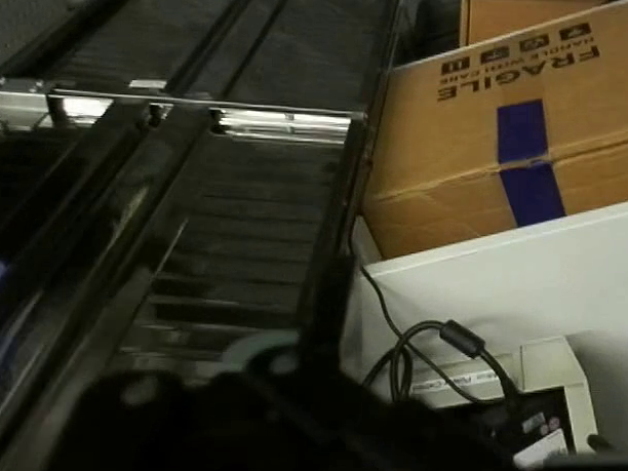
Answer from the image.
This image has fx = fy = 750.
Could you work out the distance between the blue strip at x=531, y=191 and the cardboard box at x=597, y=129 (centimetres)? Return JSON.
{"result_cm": 9.1}

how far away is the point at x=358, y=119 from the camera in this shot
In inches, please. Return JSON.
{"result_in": 33.1}

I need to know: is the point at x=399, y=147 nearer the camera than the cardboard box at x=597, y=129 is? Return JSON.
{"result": false}

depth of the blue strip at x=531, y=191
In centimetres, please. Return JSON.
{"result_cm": 75.1}

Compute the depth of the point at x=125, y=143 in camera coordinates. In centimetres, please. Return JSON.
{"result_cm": 81.4}

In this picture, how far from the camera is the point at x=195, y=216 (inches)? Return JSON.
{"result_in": 28.6}

